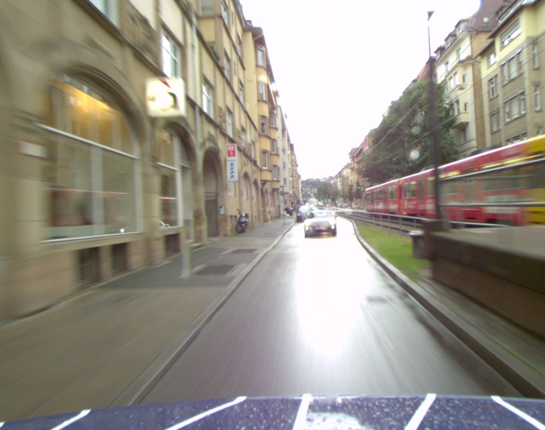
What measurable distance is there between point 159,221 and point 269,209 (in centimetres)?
2846

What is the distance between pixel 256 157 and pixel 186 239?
18.9 m

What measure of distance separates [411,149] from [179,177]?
1376 inches

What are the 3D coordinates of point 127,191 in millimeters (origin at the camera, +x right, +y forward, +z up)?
(-3648, 9894, 596)

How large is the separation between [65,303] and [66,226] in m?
2.89

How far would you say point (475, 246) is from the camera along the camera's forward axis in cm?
538

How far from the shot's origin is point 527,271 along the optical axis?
334 cm

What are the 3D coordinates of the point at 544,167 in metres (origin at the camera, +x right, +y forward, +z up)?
(8.51, 10.68, 1.47)

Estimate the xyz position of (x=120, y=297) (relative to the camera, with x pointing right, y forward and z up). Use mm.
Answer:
(-2755, 7164, -1527)

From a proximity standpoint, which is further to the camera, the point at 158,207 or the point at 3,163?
the point at 158,207

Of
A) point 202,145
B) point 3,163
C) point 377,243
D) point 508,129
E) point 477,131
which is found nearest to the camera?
point 3,163

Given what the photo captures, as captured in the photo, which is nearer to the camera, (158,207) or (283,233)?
(158,207)

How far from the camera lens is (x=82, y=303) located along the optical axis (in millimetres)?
6925

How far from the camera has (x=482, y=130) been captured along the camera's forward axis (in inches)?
1533

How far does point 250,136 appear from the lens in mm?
28261

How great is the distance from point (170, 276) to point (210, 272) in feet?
3.10

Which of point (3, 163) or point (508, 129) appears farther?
point (508, 129)

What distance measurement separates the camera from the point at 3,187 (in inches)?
215

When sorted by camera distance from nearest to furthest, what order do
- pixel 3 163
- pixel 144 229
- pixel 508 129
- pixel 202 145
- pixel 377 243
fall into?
pixel 3 163 → pixel 144 229 → pixel 377 243 → pixel 202 145 → pixel 508 129

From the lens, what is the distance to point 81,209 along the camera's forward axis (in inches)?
360

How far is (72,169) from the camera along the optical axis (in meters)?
9.20

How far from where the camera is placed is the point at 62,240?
825cm

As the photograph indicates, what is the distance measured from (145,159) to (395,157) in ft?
118
